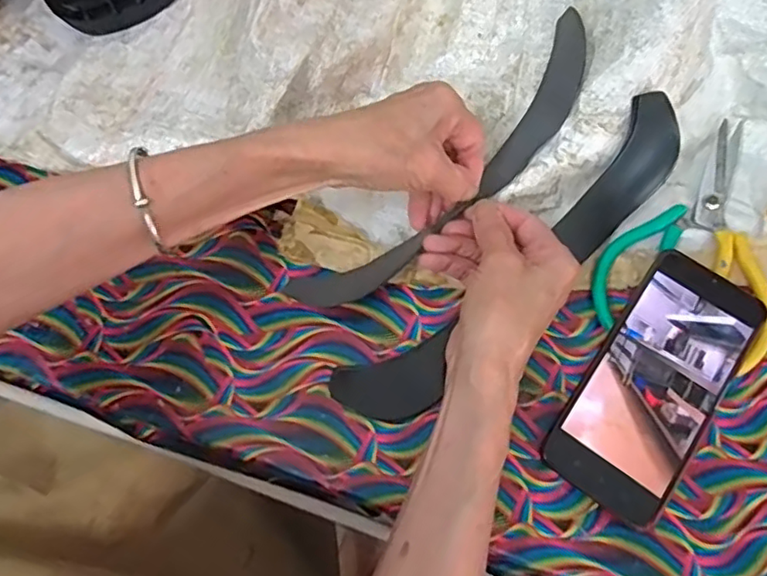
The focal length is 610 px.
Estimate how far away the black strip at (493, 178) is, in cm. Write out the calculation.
Opposite edges: (307, 305), (586, 34)
Actual span ≈ 27.7 cm
Span in pixels = sqrt((586 - 307)^2 + (305 - 34)^2) = 389 px
Depth = focal length * actual span / span in pixels = 610 * 27.7 / 389 = 43.4 cm
